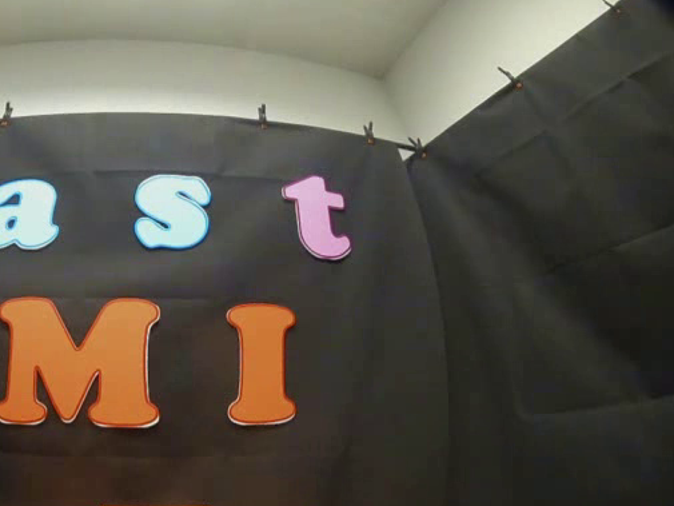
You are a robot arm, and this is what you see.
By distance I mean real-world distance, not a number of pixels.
[request] Distance of point (x=51, y=454) relative to point (x=182, y=106)?
[reply] 1487 mm or so.
[request] Distance of point (x=146, y=309) relative to point (x=459, y=430)?
[reply] 904 mm or so.
[request] Distance of point (x=128, y=70) relative to point (x=143, y=163)?
[reply] 796 mm or so.
[request] Work out how far point (x=51, y=454) is from the camera's viewpoint.
[reply] It's 674 mm away.
[request] Point (x=128, y=70) is less than 4000 mm from camera, true? Reply YES or NO.
[reply] YES
